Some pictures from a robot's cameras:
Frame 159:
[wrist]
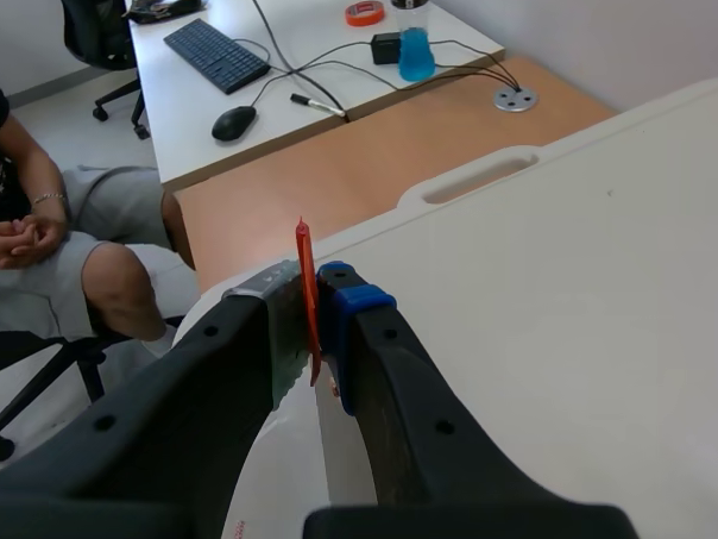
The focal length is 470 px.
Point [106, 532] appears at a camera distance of 1.7 inches.
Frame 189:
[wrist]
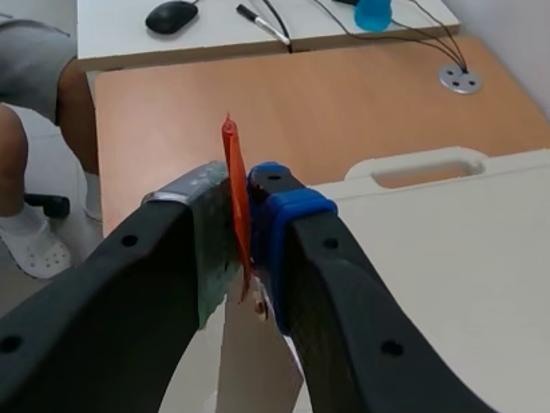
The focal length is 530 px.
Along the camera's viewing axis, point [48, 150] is 66.4 inches out.
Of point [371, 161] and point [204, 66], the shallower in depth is point [371, 161].
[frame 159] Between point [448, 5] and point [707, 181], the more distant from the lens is point [448, 5].
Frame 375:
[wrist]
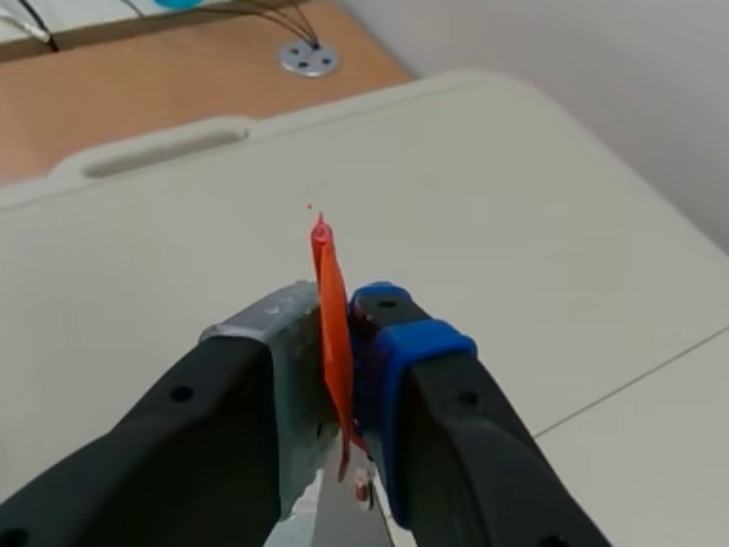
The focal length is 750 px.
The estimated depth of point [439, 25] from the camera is 33.2 inches.
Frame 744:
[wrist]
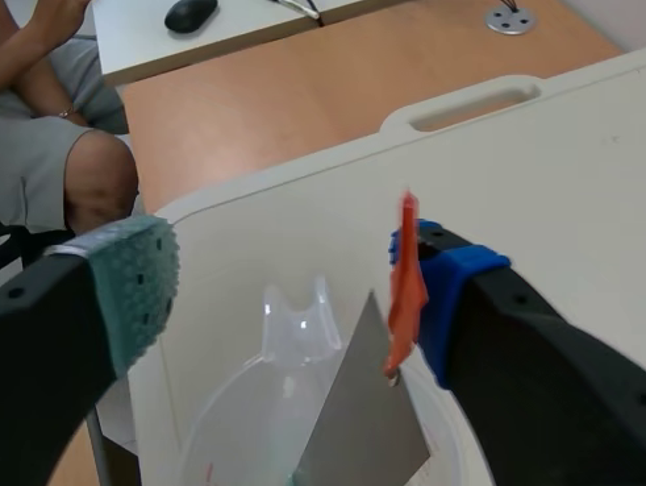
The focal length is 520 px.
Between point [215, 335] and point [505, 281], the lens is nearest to point [505, 281].
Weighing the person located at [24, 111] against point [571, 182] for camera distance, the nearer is point [571, 182].
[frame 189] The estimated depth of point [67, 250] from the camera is 56.6 inches.
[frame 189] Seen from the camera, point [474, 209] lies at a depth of 16.4 inches.
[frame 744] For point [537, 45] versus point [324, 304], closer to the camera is point [324, 304].
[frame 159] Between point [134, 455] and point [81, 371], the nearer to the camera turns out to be point [134, 455].
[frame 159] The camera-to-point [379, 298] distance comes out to 4.0 inches.
